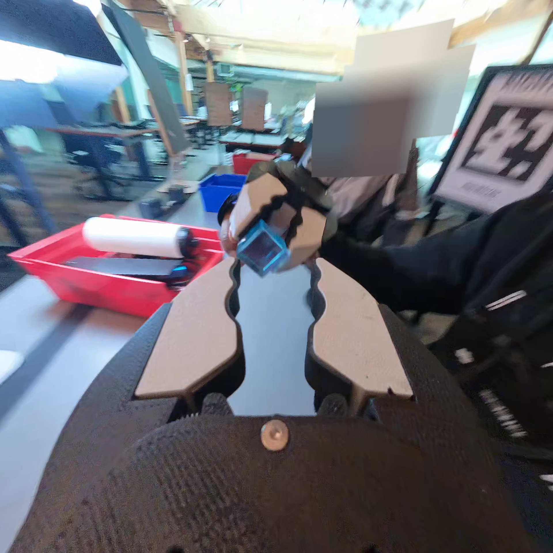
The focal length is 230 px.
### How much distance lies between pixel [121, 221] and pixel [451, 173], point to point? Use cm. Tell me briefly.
The actual distance between pixel [121, 221] and pixel [451, 173] is close to 84.0 centimeters.

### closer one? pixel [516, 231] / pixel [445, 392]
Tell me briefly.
Looking at pixel [516, 231] and pixel [445, 392], what sits nearer the lens is pixel [445, 392].

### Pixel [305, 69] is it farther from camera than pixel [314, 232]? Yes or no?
Yes

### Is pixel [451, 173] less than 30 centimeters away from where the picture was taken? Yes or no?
No

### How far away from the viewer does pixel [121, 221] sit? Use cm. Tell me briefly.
Relative to the camera, pixel [121, 221] sits at a depth of 49.4 centimeters.

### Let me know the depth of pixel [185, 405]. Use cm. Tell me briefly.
The camera sees pixel [185, 405] at a depth of 6.3 centimeters.

